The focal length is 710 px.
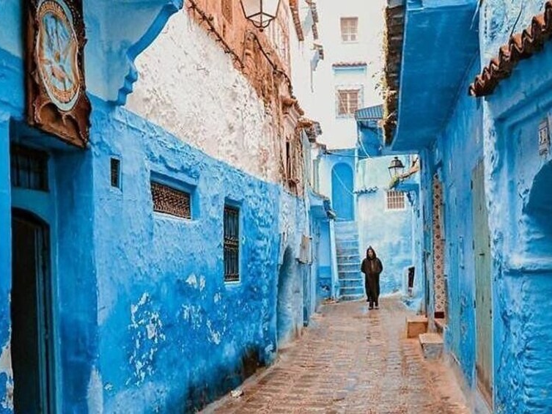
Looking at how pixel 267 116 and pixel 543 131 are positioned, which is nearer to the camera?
pixel 543 131

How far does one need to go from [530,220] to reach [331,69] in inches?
1194

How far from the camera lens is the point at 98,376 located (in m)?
5.29

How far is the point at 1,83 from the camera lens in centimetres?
410

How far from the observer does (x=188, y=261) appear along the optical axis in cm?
754

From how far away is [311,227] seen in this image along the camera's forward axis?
2157 cm

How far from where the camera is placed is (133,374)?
5.97 metres

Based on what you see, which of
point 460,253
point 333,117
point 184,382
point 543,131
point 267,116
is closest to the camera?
point 543,131

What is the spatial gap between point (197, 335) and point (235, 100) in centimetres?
363

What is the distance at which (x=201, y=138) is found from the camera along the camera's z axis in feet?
26.9

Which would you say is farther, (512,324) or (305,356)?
(305,356)

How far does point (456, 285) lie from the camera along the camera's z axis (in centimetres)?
938

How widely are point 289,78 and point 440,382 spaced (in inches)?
325

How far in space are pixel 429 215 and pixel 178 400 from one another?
24.6ft

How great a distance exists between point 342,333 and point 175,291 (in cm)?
909

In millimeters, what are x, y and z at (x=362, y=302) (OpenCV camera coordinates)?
(2950, 3274, 24335)

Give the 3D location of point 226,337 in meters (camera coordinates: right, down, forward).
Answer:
(-0.62, 1.62, 8.89)

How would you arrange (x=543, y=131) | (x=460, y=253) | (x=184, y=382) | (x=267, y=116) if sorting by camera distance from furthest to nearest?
(x=267, y=116) > (x=460, y=253) > (x=184, y=382) > (x=543, y=131)

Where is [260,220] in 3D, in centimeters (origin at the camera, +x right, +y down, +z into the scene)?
(-24, 20, 1099)

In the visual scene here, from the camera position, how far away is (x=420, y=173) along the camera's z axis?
1521 cm

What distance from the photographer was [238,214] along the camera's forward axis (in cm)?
1004

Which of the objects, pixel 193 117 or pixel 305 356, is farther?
pixel 305 356

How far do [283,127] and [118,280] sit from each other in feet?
27.6
